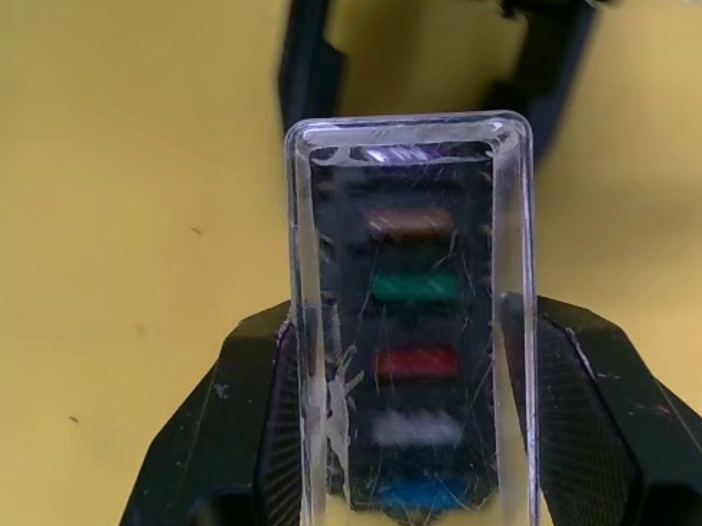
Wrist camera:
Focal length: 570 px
What's the length of the vector from the spot at pixel (454, 201) to the spot at pixel (278, 424)?
A. 2.2 centimetres
B. 3.2 centimetres
C. 4.8 centimetres
-> C.
Compare the depth of the spot at pixel (407, 405) and the spot at pixel (549, 120); which is closer to the camera?
A. the spot at pixel (549, 120)
B. the spot at pixel (407, 405)
-> B.
How far does the camera sit from the spot at pixel (384, 216)?
A. 9.5 centimetres
B. 5.0 centimetres
-> A.
Could you work out the distance between the spot at pixel (384, 216) and the spot at pixel (407, 405)?
-> 3.2 centimetres.
